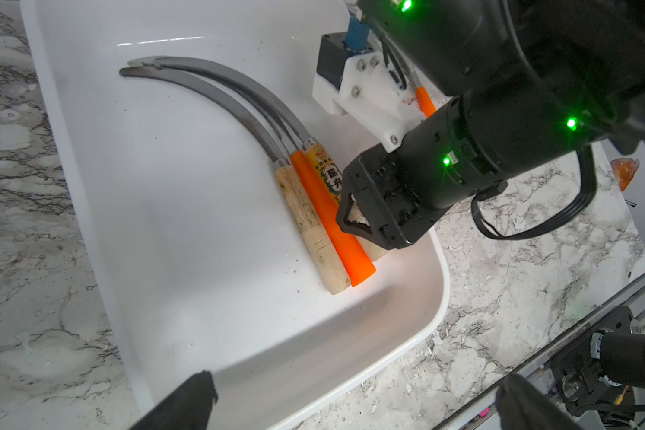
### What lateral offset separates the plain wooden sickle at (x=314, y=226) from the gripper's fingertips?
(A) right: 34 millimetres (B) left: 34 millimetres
B

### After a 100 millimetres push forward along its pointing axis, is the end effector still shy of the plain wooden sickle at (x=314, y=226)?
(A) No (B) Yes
B

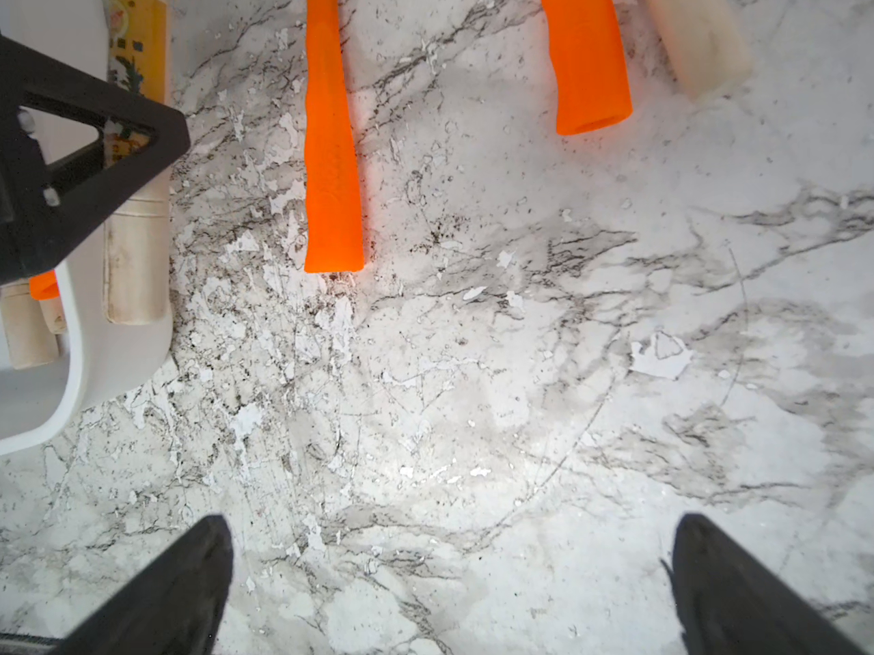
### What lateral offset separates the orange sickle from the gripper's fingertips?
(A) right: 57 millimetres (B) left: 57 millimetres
A

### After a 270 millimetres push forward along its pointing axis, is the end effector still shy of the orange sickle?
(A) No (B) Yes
A

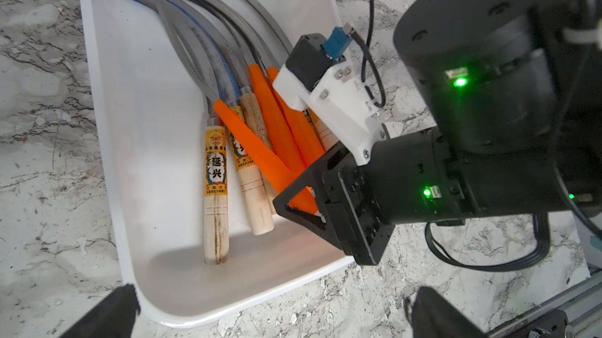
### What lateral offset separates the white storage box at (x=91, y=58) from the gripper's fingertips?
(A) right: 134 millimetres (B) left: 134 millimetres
B

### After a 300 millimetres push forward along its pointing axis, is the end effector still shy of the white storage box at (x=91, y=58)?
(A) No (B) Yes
A

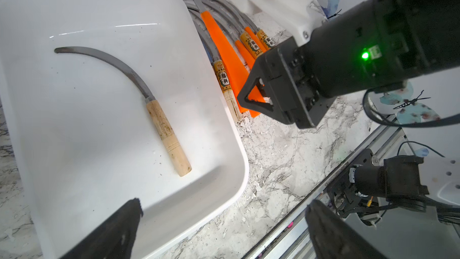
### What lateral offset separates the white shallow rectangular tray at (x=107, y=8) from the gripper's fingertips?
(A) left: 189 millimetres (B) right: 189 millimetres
A

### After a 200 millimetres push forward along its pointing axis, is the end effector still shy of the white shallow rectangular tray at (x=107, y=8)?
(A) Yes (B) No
A

